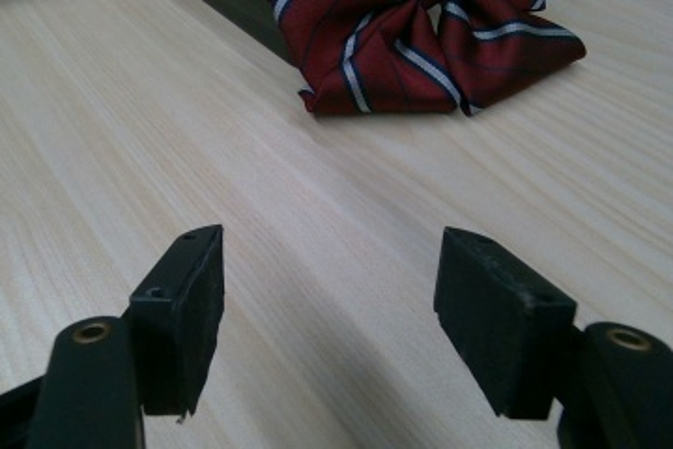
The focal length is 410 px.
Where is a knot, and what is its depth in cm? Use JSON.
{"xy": [378, 64], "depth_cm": 17.3}
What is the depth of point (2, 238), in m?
0.17
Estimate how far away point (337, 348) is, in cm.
14.3
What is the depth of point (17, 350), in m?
0.15
